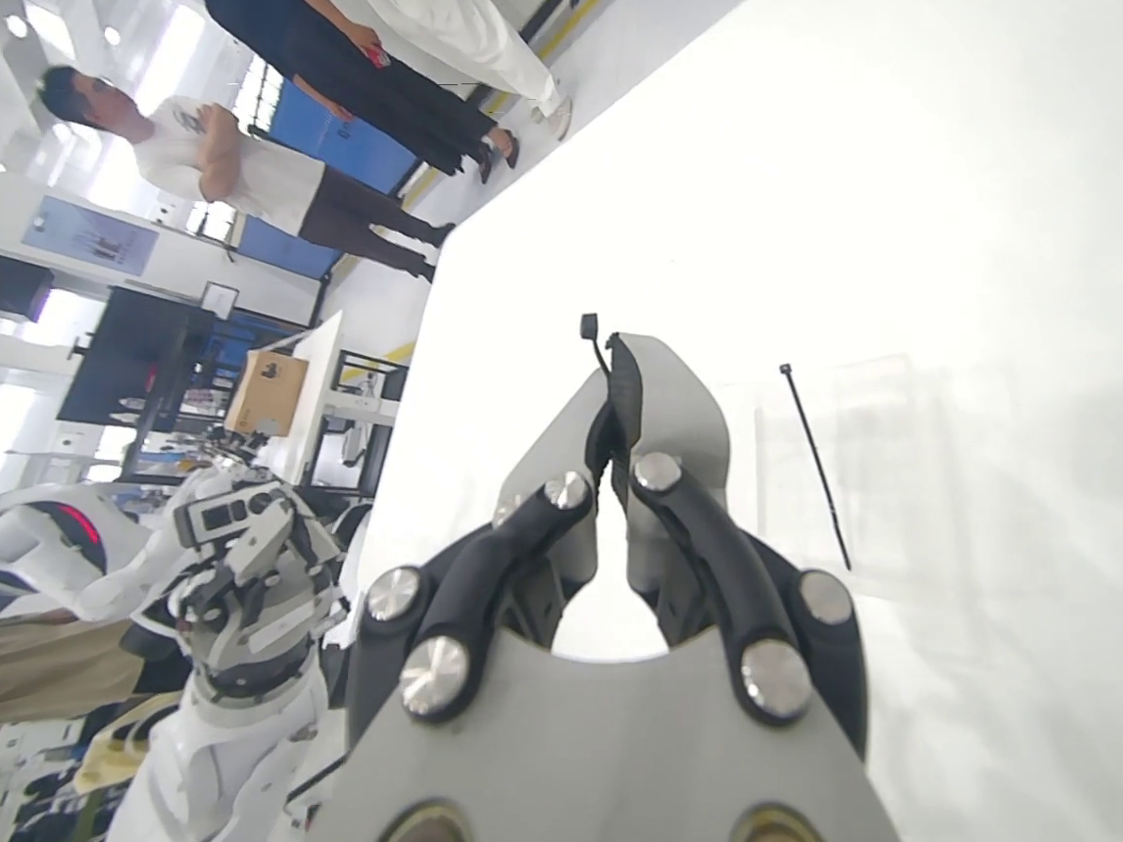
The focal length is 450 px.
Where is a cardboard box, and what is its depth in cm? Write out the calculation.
Location: (264, 406)
Edge pixels: (256, 431), (278, 354)
Apparent span = sqrt((278 - 256)^2 + (431 - 354)^2) = 80 px
Actual span ≈ 28.0 cm
Depth = focal length * actual span / apparent span = 450 * 28.0 / 80 = 157.5 cm
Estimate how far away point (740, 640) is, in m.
0.06
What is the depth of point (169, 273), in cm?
357.3
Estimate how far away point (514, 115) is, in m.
2.41
